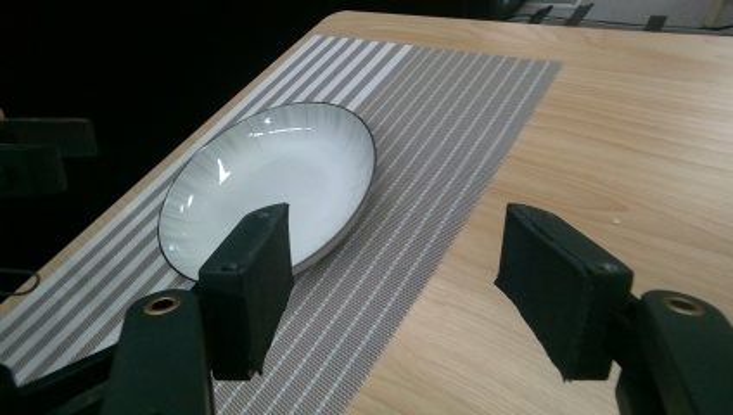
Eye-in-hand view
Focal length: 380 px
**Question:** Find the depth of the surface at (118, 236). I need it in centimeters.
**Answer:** 34.4 cm, roughly.

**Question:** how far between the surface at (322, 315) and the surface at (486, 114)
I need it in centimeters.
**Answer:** Just about 20.3 cm.

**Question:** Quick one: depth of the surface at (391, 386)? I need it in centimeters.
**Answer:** I'd estimate 20.2 cm.

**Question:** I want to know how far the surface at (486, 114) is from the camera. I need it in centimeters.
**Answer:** Maybe 30.7 cm.

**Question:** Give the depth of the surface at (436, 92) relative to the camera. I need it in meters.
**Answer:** Depth: 0.342 m.

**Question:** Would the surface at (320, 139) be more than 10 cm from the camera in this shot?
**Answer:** Yes.

